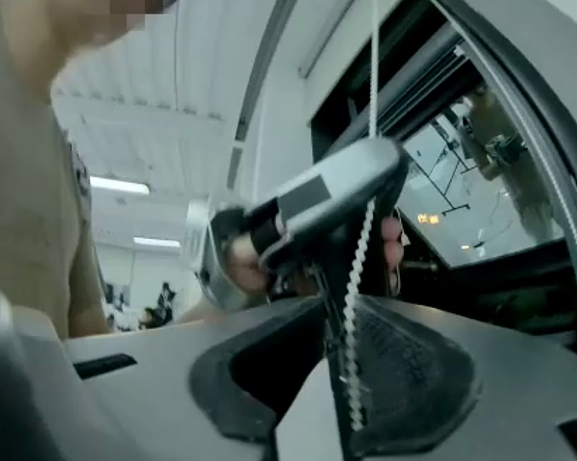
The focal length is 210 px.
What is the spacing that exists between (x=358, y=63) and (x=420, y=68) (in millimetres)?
727

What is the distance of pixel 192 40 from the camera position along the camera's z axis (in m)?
1.084

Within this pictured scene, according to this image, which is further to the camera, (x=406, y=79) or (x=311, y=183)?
(x=406, y=79)

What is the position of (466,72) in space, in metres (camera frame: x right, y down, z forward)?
(0.395, -0.356, 0.292)

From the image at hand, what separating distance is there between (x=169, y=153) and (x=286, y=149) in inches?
83.98

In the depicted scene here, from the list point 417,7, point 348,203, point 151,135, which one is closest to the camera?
point 348,203

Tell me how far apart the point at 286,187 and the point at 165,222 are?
5.472 meters

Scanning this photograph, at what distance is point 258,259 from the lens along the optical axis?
15.6cm

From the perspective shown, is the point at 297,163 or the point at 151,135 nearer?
the point at 297,163

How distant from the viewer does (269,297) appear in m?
0.164

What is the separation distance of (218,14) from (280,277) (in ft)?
5.212

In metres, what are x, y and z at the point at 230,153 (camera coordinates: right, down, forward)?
(-0.612, -0.754, 2.089)

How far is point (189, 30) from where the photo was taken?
1.011 meters

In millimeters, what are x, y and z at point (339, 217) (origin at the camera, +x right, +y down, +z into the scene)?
(29, -7, 119)

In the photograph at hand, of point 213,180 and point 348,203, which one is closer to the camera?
point 348,203

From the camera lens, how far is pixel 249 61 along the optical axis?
1.103 metres

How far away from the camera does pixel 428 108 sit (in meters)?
0.425

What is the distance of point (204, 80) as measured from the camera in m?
1.425

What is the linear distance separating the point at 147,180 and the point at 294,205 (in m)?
3.629

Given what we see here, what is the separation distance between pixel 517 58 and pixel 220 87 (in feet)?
6.093

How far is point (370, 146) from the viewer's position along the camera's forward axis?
106 mm

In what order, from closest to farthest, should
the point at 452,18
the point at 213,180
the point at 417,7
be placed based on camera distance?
the point at 452,18 < the point at 417,7 < the point at 213,180

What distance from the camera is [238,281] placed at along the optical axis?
15.7 cm
